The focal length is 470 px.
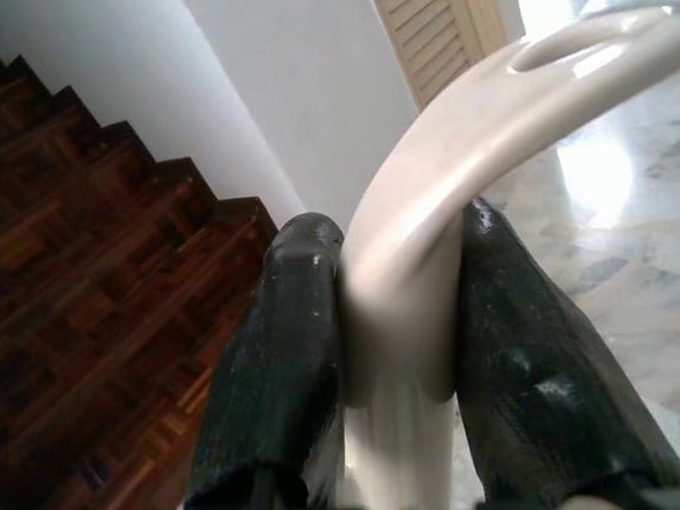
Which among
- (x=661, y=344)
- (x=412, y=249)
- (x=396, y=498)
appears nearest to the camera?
(x=412, y=249)

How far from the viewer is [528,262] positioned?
7.3 centimetres

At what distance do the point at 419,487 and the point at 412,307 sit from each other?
0.046 m

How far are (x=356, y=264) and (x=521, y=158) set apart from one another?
26 millimetres

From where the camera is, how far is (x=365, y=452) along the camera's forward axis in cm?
8.6

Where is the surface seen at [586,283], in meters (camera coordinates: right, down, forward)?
(0.549, 0.063, 1.045)

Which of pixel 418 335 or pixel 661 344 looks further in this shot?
pixel 661 344

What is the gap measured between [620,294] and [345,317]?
109.2 centimetres

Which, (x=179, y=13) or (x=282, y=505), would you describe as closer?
(x=282, y=505)

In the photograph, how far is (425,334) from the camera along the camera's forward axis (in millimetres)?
68

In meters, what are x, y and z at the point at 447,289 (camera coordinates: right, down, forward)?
(0.015, 0.005, 0.067)

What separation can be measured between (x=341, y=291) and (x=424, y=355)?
0.051 ft

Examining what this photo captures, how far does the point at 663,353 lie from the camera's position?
2.842 feet

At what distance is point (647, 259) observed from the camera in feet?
3.343

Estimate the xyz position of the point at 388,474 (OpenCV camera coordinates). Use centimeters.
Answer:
(0.9, 4.1, 8.9)

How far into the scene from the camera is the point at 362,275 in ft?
0.216

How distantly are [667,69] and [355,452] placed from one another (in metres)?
0.082

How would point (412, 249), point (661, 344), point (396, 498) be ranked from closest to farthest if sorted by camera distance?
point (412, 249) → point (396, 498) → point (661, 344)

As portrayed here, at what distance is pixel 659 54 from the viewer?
0.225 ft

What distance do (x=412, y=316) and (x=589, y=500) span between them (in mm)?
36

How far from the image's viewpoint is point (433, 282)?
65 mm

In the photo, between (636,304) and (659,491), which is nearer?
(659,491)

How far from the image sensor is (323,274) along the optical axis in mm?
69
